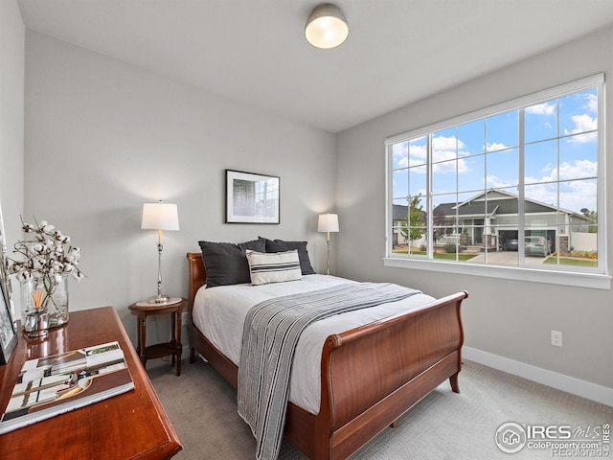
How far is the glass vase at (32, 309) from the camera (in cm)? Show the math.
Endpoints: (39, 278), (39, 337)
Physical span ≈ 26.8 cm
Span in the image = 337 − 278 = 59 px
Focal length ≈ 290 px
Depth = focal length × physical span ÷ span in the image = 290 × 26.8 ÷ 59 = 131.7 cm
